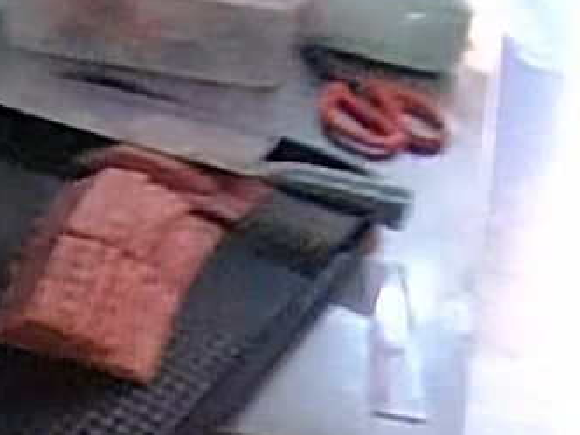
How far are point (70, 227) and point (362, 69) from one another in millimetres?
354

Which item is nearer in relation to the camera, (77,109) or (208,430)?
(208,430)

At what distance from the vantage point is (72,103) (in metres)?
0.877

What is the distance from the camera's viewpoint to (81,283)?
68.8cm

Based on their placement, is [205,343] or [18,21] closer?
[205,343]

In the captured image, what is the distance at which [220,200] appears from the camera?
31.41 inches

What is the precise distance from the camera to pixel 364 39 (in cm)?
98.1

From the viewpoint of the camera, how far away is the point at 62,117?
86.2cm

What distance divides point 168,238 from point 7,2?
30.9 cm

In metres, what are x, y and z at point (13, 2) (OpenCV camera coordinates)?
(-0.225, -0.175, 0.948)

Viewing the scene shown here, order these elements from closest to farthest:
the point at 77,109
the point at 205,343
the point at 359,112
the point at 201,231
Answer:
the point at 205,343, the point at 201,231, the point at 77,109, the point at 359,112

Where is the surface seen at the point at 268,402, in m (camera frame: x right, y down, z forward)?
(-0.012, 0.105, 0.673)

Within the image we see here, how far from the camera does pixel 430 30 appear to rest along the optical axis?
1038 millimetres

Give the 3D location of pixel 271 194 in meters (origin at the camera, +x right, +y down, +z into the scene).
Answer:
(-0.012, -0.015, 0.797)

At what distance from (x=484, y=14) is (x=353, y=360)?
478 mm

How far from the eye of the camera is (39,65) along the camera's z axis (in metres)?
0.909

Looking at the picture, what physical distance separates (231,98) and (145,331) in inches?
13.56

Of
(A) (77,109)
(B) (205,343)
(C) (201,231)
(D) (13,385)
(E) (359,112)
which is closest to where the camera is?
(D) (13,385)

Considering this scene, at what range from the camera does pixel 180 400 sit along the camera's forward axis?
652 millimetres

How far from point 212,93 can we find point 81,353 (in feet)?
1.263

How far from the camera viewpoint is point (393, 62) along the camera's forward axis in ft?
3.339

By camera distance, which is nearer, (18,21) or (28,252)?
(28,252)

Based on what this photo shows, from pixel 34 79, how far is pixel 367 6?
28.2 centimetres
